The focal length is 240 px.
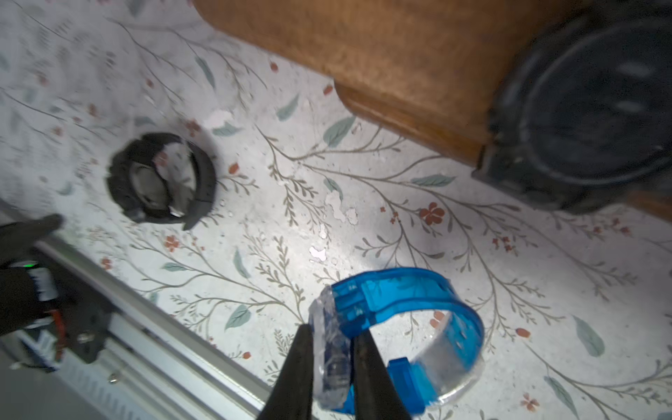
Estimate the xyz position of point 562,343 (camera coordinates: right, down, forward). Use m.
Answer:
(0.148, 0.083, 0.151)

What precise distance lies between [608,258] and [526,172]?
130 millimetres

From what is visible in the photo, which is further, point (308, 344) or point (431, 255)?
point (431, 255)

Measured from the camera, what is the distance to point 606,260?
5.61 inches

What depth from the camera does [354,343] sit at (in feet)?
0.272

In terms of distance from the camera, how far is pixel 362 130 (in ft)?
0.575

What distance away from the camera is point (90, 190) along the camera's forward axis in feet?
0.826

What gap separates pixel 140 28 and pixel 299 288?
272mm

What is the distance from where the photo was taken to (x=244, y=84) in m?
0.198

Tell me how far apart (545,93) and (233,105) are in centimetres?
20.6

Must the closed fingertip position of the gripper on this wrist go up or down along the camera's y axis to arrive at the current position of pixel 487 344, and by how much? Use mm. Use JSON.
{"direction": "down", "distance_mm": 39}

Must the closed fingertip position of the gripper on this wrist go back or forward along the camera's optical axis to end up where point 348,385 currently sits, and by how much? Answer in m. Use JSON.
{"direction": "back", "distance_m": 0.021}

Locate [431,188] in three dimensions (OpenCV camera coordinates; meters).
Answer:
(0.069, -0.012, 0.165)

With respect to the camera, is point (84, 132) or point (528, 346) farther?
point (84, 132)

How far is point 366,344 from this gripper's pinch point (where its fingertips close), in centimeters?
2.0

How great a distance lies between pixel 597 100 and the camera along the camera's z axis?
6.3 cm

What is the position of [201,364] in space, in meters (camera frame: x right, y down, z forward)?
(-0.127, 0.143, 0.226)

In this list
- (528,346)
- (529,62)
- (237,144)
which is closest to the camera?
(529,62)

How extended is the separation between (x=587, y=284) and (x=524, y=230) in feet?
0.149

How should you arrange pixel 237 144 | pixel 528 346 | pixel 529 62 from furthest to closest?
pixel 237 144, pixel 528 346, pixel 529 62

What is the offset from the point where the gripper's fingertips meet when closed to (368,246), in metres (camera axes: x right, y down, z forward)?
(0.026, -0.021, 0.084)

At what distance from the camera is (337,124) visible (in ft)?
0.591

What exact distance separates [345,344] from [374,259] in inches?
4.18

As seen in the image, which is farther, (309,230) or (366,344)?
(309,230)

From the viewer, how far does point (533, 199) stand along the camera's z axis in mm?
81

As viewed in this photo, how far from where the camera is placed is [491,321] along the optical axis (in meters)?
0.161

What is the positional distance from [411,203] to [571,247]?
3.90 inches
